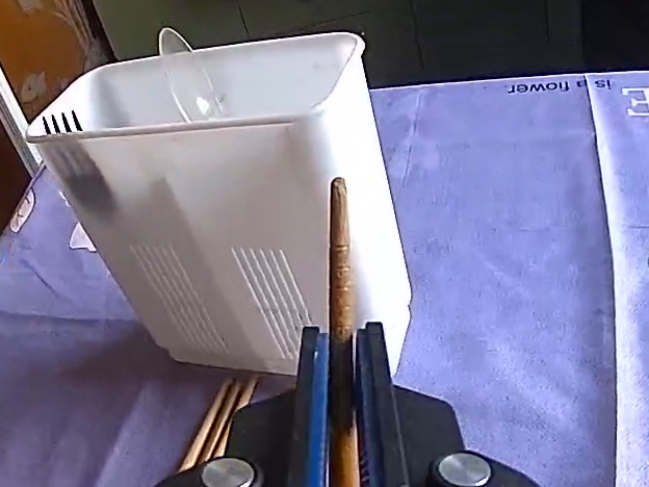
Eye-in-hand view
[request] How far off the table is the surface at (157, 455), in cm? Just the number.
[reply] 0.0
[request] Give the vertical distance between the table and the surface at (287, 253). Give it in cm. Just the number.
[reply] 9.3
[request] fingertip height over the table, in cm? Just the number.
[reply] 14.9
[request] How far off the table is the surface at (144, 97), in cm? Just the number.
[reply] 14.0
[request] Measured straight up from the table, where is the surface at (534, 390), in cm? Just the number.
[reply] 0.0
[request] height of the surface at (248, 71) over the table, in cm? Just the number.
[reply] 14.6
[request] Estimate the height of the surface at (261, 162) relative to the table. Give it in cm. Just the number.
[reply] 13.9
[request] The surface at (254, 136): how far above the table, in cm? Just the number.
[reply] 14.9
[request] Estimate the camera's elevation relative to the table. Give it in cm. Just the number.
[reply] 25.3
